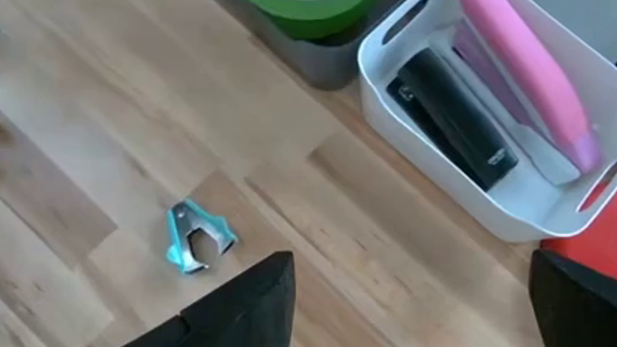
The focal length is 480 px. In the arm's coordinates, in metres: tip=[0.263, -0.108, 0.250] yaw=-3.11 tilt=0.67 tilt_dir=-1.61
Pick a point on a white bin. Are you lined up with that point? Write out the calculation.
White bin: at (532, 201)
Going straight down, the gripper lands at: (367, 318)
Gap right in the image: about 0.135 m
Gap up in the image: about 0.094 m
Image right, in the arm's axes = (cos(yaw), sin(yaw)) = (cos(-3.11), sin(-3.11)) = (-1.000, -0.032)
Image up, in the arm's axes = (-sin(yaw), cos(yaw)) = (0.032, -1.000)
Move = gap right * image right + gap up * image up = 0.135 * (-1.000, -0.032) + 0.094 * (0.032, -1.000) = (-0.132, -0.098) m
New position = tip + move = (0.263, -0.108) + (-0.132, -0.098) = (0.131, -0.206) m
Distance to move = sqrt((-0.132)^2 + (-0.098)^2) = 0.164 m
Lined up (within 0.02 m)? 0.164 >= 0.02, so no
